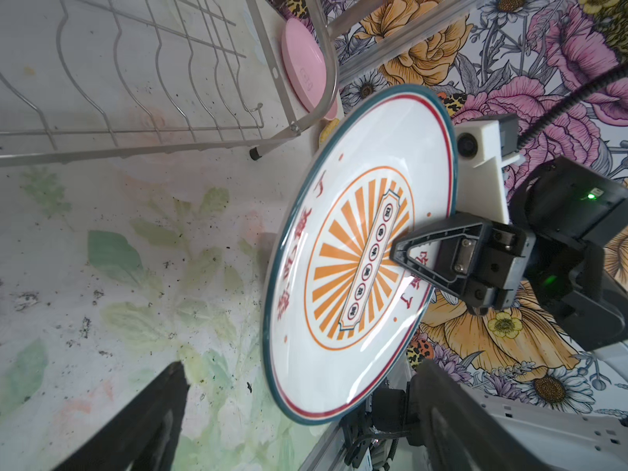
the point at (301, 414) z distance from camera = 154 millimeters
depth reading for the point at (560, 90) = 587 millimeters
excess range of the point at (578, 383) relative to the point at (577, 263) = 344 millimeters
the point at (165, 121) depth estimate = 262 millimeters
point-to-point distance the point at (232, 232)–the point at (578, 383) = 785 millimeters
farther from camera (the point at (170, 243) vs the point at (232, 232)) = the point at (232, 232)
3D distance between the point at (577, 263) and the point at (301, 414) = 284 millimeters
